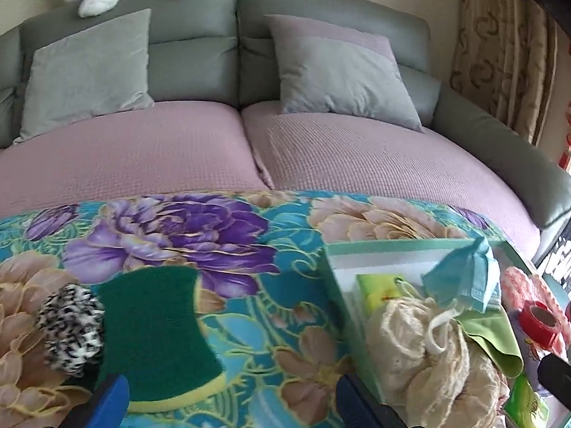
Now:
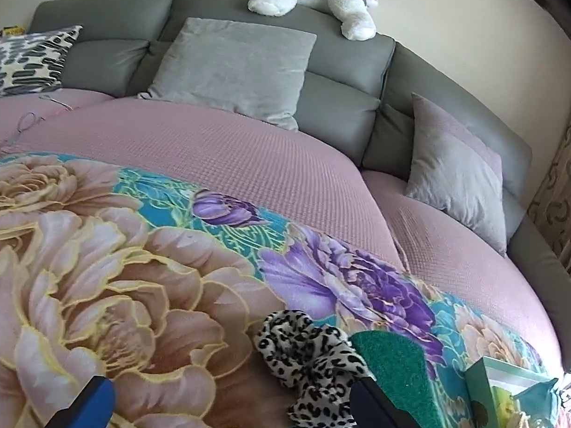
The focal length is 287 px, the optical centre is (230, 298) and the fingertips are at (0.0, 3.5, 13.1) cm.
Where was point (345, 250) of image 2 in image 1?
[157, 202]
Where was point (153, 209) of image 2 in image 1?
[0, 250]
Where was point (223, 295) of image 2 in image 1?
[35, 293]
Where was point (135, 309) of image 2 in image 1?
out of view
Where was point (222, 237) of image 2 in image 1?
[41, 248]
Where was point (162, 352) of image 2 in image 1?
out of view
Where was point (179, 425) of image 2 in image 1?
[4, 392]
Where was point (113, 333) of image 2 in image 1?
out of view
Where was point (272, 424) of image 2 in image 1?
[54, 377]
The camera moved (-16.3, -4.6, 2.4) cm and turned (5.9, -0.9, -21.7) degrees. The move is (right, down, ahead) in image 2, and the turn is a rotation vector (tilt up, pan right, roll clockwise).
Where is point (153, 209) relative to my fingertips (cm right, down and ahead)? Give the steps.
Same point in image 1: (0, 250)
Lens distortion: too large to triangulate
Estimated depth ≈ 24.8 cm
Right of the camera ≈ -7.1 cm
Down from the camera ≈ -8.2 cm
From the fingertips = (right, down, depth) - fingertips = (-7.1, -8.2, 24.8) - (0.0, 3.5, 13.1) = (-7.1, -11.7, 11.7) cm
Between the fingers? no
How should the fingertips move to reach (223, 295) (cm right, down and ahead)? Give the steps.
Same point in image 1: (35, 293)
Lens distortion: too large to triangulate
Estimated depth ≈ 20.4 cm
Right of the camera = (x - centre x) · depth / focal length = (223 - 230) · 20.4 / 287 = -0.5 cm
Down from the camera = (y - centre y) · depth / focal length = (295 - 298) · 20.4 / 287 = -0.2 cm
From the fingertips = (right, down, depth) - fingertips = (-0.5, -0.2, 20.4) - (0.0, 3.5, 13.1) = (-0.5, -3.7, 7.3) cm
Between the fingers? no
